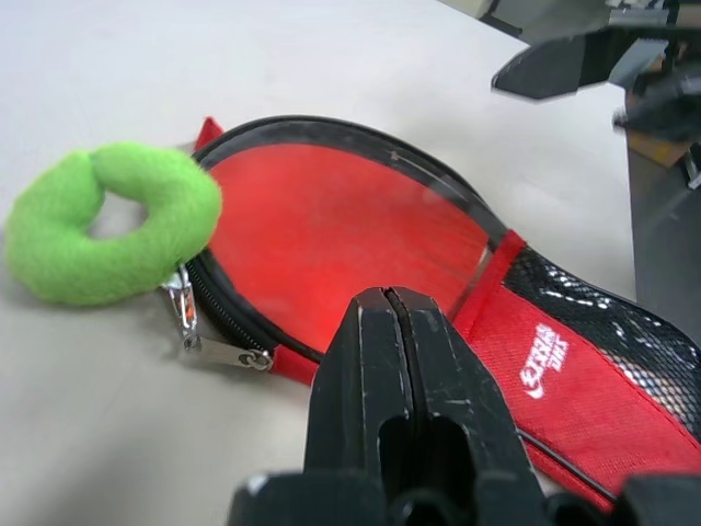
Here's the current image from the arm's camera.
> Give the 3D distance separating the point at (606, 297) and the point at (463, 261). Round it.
8 cm
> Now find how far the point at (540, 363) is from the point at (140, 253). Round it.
16 cm
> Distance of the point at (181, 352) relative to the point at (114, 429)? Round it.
3 cm
